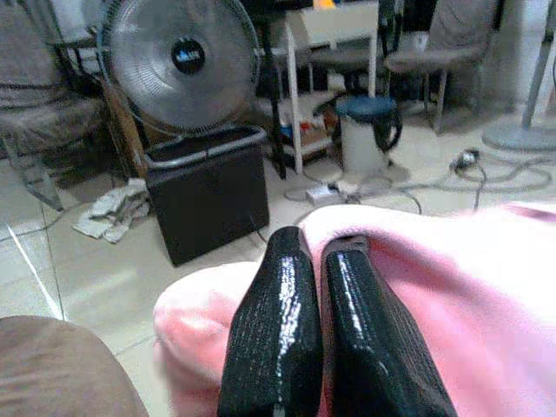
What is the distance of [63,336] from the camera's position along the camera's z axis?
49.7 centimetres

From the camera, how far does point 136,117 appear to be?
1020mm

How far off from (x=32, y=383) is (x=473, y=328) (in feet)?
1.599

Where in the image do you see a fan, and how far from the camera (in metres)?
(177,63), 0.968 metres

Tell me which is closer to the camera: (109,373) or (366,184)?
(109,373)

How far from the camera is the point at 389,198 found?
134.0cm

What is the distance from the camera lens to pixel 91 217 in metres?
1.362

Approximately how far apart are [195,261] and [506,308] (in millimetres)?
1098

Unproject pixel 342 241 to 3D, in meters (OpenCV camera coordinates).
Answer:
(0.015, 0.008, 0.087)

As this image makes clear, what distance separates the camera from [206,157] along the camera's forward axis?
41.63 inches

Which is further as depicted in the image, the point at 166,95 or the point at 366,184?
the point at 366,184

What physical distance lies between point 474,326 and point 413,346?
0.135 feet

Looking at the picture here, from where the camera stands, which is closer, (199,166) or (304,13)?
(199,166)

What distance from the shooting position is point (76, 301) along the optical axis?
1024 millimetres

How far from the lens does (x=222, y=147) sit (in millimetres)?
1080

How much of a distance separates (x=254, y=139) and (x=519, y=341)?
1.074m

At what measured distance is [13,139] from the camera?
4.756ft

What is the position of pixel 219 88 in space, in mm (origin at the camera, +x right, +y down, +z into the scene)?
(-181, -355, 1056)
